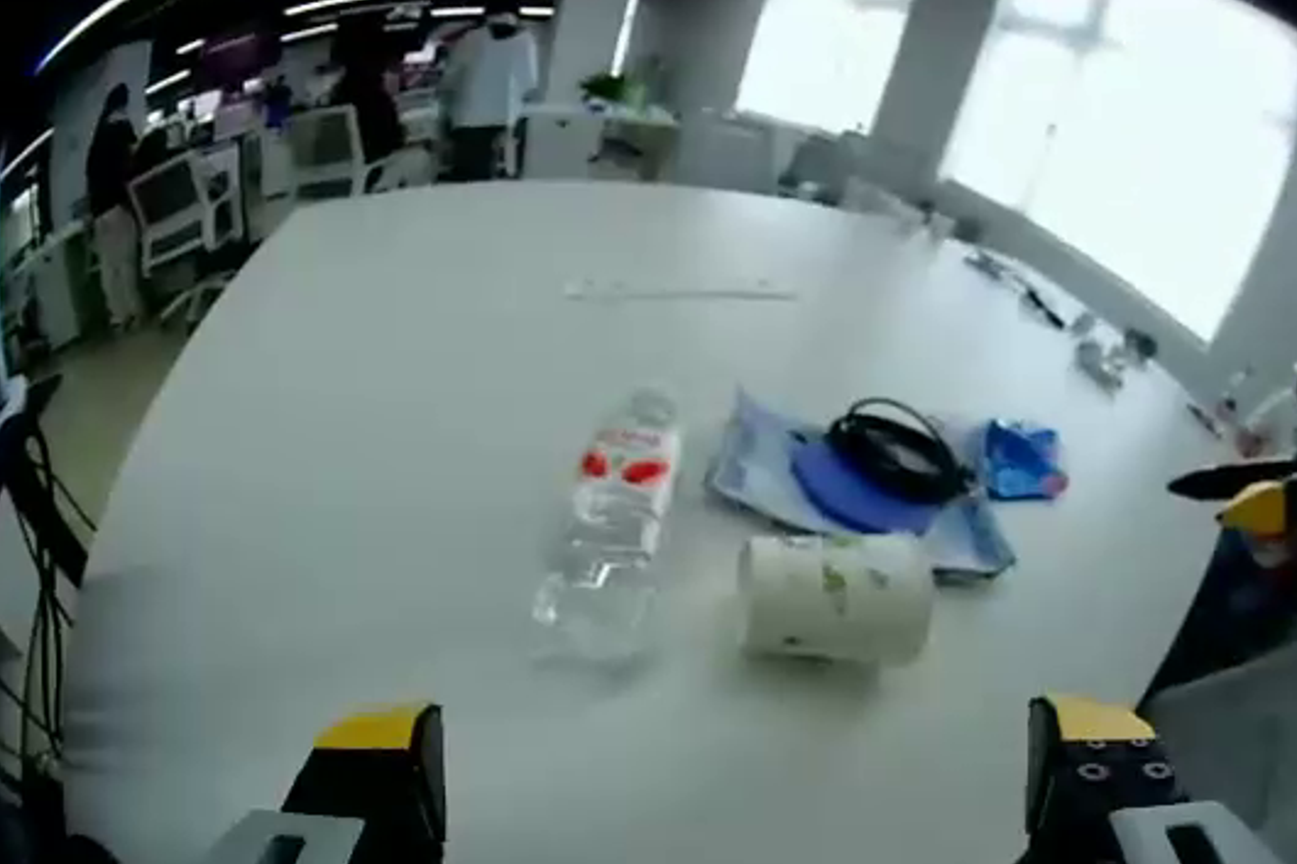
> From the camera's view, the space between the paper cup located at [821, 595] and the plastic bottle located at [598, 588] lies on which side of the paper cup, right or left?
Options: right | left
left
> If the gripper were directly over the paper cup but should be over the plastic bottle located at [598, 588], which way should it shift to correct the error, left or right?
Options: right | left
left
